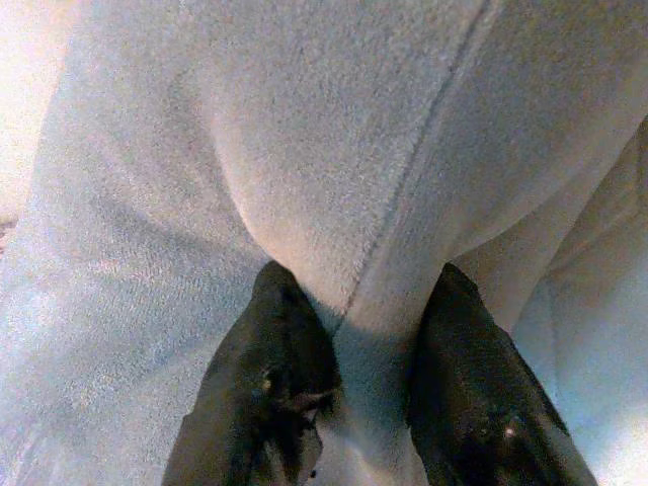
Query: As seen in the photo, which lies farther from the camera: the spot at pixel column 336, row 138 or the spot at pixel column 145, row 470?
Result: The spot at pixel column 145, row 470.
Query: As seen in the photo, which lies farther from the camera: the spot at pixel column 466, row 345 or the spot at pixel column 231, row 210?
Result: The spot at pixel column 231, row 210.
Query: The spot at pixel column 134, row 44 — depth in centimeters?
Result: 8.0 cm.
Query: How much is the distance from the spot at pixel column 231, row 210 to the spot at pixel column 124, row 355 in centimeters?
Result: 5.9 cm.
